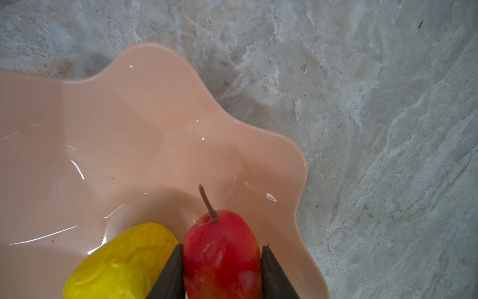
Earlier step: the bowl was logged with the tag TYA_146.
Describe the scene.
A wavy-edged, pale pink bowl sits on a grey, stone-like surface. Inside it are a red fruit with a thin stem and a yellow fruit-like item. Dark gripper fingers are on either side of the red fruit.
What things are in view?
Red fruit, yellow fruit-like item, pink bowl, gripper fingers, grey surface
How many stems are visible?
One stem
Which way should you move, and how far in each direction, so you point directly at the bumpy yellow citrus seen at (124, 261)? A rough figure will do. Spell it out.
six centimetres left; zero centimetres down
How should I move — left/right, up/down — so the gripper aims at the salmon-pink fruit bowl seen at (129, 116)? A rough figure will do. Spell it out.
seven centimetres left; six centimetres up
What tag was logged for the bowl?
The bowl was logged with the tag TYA_146.
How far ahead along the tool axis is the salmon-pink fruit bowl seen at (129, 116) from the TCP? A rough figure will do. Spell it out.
five centimetres
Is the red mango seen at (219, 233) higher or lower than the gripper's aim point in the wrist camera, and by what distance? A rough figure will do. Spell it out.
two centimetres up
